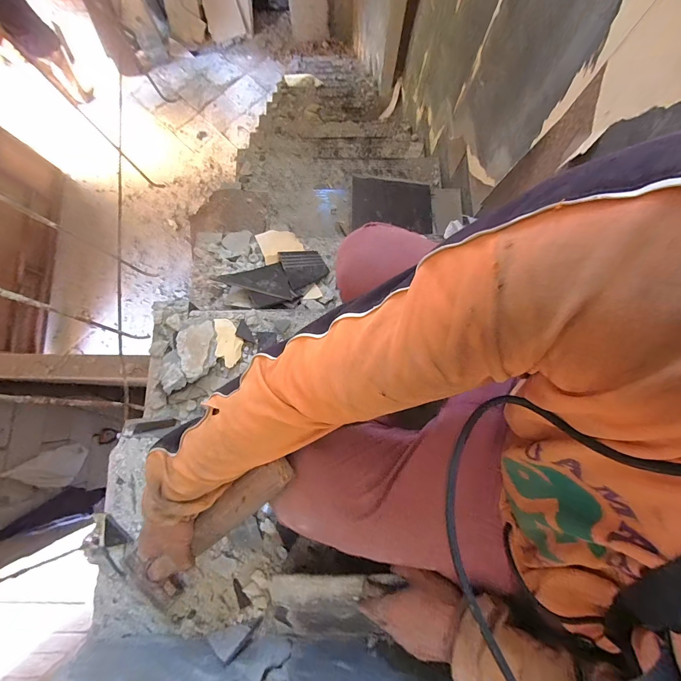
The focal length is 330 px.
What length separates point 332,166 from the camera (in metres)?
1.373

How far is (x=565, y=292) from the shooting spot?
146 millimetres

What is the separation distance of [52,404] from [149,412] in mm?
1737

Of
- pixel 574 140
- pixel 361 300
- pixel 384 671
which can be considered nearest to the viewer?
pixel 361 300

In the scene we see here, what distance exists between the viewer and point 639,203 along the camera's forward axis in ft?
0.418

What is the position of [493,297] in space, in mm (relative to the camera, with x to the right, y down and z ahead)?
(75, -22, 166)

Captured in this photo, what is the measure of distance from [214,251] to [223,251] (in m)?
0.043

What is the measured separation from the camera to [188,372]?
0.683 meters

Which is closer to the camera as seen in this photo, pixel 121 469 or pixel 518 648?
pixel 518 648

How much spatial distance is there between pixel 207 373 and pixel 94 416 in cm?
197.9

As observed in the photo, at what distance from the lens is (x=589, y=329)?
145 mm

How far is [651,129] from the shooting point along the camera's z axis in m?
0.502

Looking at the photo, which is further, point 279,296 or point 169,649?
point 279,296

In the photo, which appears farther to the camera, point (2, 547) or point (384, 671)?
point (2, 547)

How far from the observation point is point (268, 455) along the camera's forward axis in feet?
1.026

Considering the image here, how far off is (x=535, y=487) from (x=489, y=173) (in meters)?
0.953

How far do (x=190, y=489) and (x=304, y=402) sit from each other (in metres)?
0.177

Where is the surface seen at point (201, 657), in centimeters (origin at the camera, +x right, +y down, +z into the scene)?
(-19.2, 43.7, 46.4)

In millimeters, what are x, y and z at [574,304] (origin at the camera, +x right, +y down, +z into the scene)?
(100, -16, 144)

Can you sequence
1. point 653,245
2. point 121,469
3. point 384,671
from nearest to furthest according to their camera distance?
point 653,245 < point 384,671 < point 121,469

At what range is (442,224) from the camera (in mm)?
1195

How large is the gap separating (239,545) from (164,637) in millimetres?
169

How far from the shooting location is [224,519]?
0.373 metres
